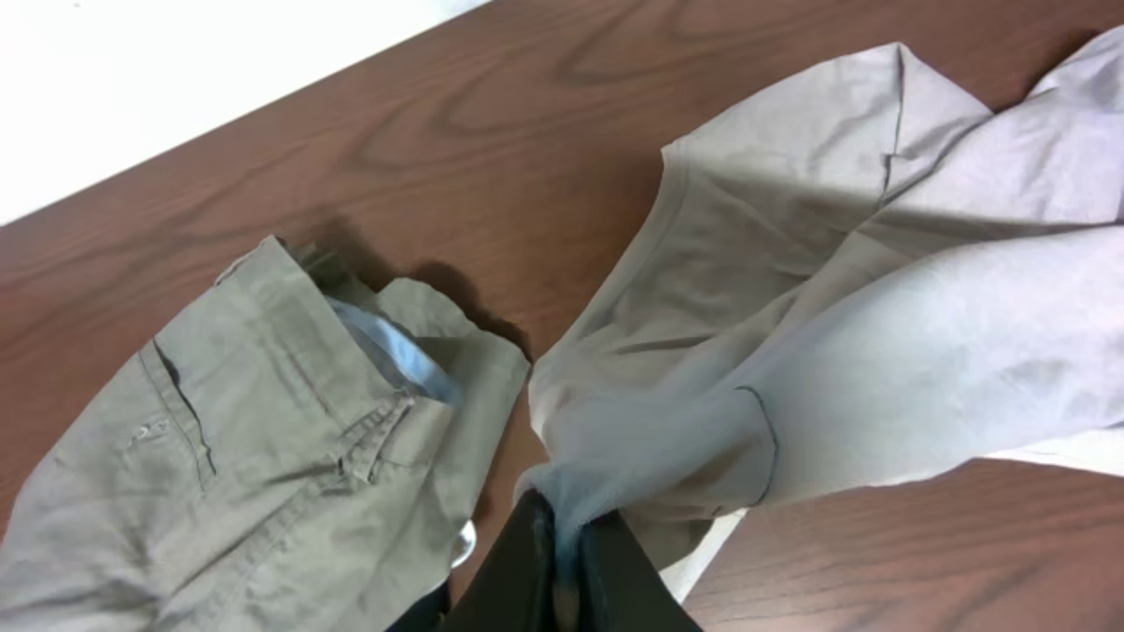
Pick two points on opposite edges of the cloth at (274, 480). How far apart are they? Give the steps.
Physical size ~ 24.9 cm
Edge pixels: (88, 408), (453, 550)
Size in the image = sqrt((453 - 88)**2 + (550 - 408)**2) = 392 px
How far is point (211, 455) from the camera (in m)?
0.329
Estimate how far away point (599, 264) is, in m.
0.421
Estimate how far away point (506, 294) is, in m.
0.434
